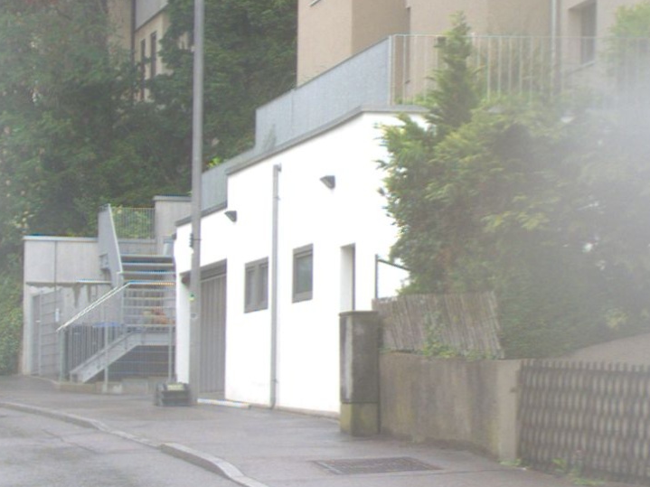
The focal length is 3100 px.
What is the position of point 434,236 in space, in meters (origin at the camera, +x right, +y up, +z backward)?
(1.31, 0.09, -37.35)

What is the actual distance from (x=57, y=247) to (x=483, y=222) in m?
33.5

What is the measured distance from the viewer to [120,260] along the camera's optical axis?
63.0 meters

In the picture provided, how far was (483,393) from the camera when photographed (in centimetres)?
2916

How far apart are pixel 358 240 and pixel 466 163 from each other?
910 centimetres

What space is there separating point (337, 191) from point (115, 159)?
82.8 feet

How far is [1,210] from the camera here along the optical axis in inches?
2510

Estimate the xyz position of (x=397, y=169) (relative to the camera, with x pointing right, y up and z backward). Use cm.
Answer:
(87, 88, -3737)

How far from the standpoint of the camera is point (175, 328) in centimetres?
6018

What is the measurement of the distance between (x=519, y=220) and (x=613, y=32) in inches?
635

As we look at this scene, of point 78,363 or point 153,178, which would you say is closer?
point 78,363

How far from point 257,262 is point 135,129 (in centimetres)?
2012

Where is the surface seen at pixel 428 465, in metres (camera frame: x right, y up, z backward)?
(0.92, -1.95, -27.36)

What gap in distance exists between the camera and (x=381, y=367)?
33132 millimetres

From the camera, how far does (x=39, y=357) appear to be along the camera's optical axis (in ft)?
208

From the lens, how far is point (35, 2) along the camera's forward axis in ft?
214

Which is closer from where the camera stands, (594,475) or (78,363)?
(594,475)

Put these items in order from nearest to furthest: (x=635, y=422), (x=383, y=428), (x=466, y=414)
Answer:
(x=635, y=422) → (x=466, y=414) → (x=383, y=428)

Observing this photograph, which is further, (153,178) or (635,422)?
(153,178)

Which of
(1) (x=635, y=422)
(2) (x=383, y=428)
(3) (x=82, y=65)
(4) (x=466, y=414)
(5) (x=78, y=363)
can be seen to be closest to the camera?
(1) (x=635, y=422)

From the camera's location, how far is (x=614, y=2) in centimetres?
4207

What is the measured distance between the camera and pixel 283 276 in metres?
45.2

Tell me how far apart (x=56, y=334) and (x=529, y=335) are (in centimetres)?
3600
